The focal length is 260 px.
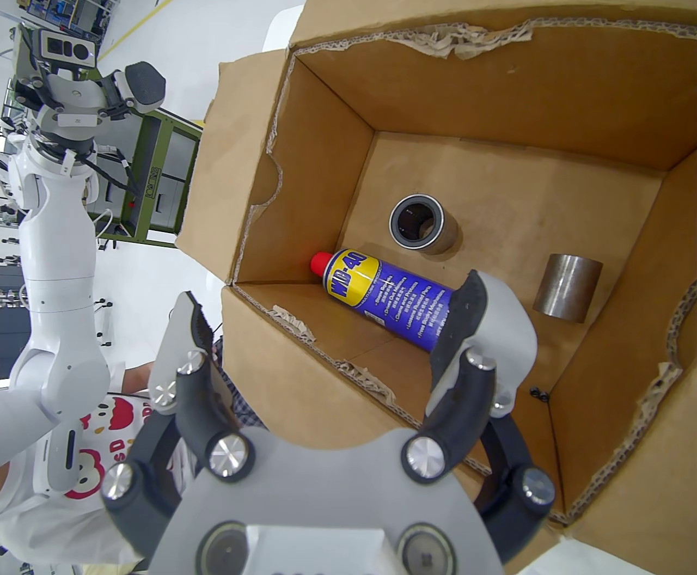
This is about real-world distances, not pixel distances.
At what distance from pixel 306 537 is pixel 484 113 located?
0.280 m

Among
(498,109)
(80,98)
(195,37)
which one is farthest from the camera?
(195,37)

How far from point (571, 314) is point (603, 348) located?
34mm

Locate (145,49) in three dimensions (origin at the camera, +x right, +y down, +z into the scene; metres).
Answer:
(-2.094, -2.507, 2.617)

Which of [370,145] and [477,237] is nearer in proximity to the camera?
[477,237]

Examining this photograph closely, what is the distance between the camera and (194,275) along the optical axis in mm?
1712

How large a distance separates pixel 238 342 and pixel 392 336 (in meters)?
0.157

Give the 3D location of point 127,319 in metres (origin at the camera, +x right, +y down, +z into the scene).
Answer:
(-1.991, 0.388, 2.422)

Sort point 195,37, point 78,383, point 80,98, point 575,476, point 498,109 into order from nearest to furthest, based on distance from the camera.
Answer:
point 575,476, point 498,109, point 80,98, point 78,383, point 195,37

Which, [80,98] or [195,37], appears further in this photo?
[195,37]

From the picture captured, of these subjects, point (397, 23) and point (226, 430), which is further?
point (397, 23)

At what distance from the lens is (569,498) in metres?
0.115

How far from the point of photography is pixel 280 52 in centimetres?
22.4

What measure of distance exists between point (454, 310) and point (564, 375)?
0.673 ft

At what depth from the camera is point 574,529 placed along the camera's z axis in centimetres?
10.4

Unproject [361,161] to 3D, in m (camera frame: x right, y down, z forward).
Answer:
(0.030, -0.152, 0.336)

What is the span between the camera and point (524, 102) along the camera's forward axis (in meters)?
0.175

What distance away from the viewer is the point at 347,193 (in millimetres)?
340

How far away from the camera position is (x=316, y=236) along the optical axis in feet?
1.081

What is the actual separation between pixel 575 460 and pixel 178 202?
192.0cm

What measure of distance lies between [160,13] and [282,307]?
399.4 centimetres

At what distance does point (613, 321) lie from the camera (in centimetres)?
17.0

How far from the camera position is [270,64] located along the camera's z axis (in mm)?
231
